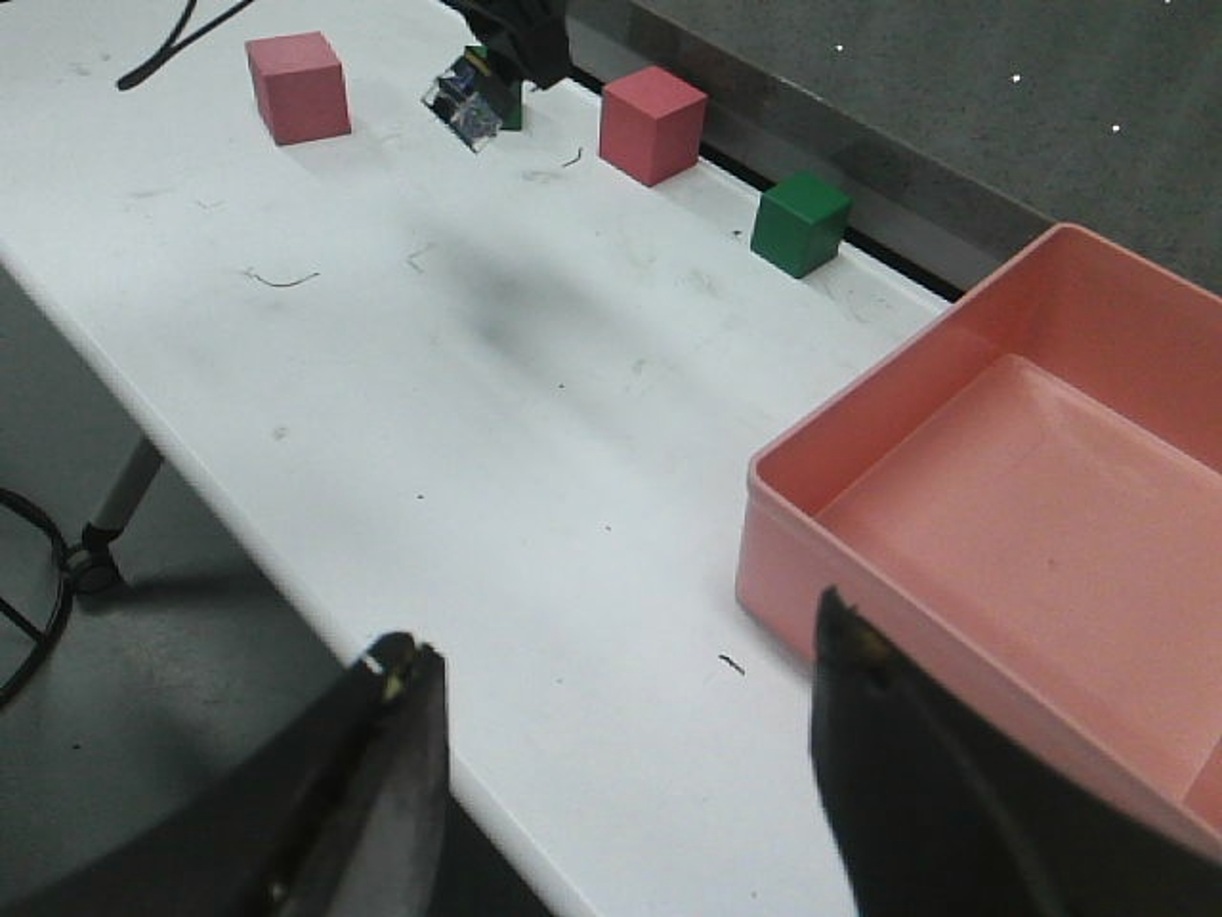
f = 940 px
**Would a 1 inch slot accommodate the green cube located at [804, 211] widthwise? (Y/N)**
N

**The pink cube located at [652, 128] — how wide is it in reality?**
3.1 inches

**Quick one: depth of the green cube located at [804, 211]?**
26.0 inches

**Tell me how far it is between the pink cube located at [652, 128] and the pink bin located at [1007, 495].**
14.6 inches

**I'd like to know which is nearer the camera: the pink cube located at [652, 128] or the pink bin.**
The pink bin

